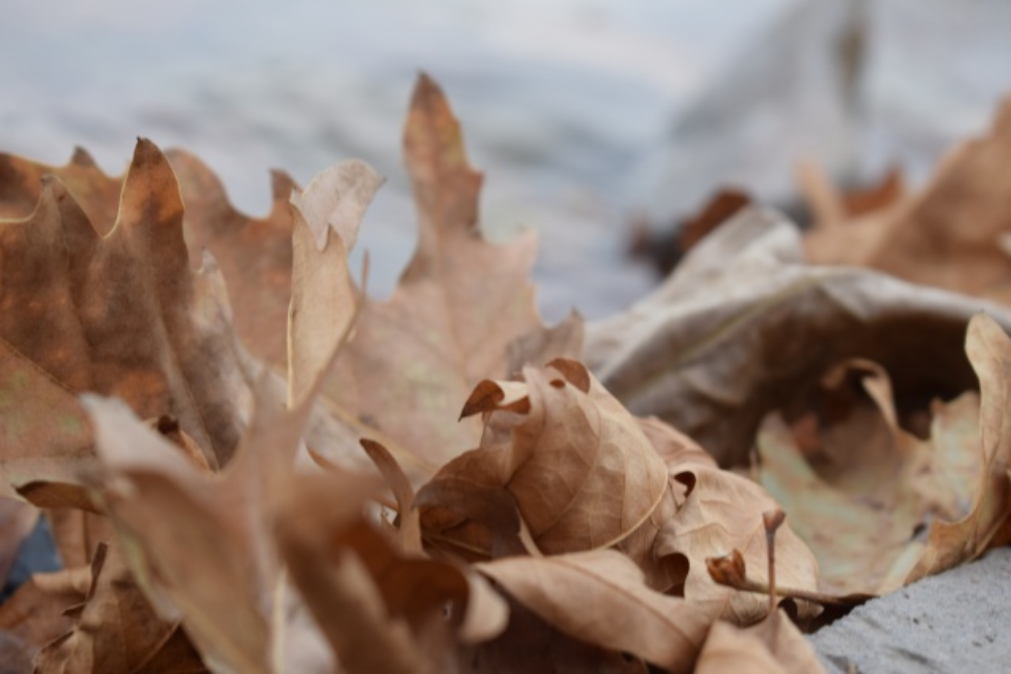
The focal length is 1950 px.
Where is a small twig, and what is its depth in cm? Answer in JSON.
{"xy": [742, 583], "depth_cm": 46.3}
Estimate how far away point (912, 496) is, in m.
0.61
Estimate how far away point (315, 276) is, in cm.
46.5
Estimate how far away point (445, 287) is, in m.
0.62
